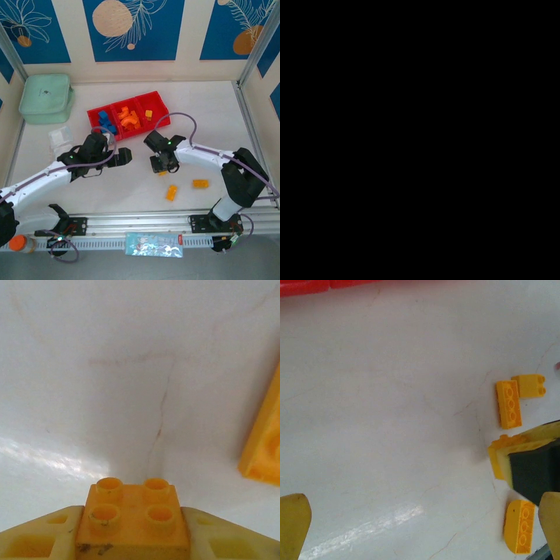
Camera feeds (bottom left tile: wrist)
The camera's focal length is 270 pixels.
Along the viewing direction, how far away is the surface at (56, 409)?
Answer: It's roughly 4.8 inches from the lens.
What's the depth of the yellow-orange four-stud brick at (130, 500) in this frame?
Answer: 3.5 inches from the camera.
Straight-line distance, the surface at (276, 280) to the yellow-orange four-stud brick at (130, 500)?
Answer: approx 3.9 inches
